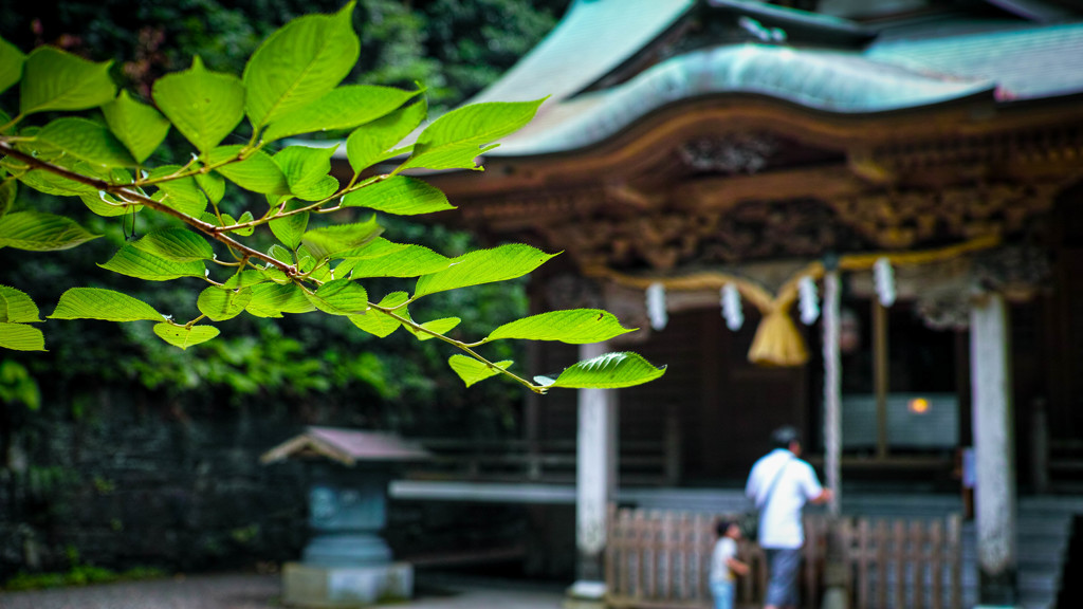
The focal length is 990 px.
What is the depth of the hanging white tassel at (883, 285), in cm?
773.4
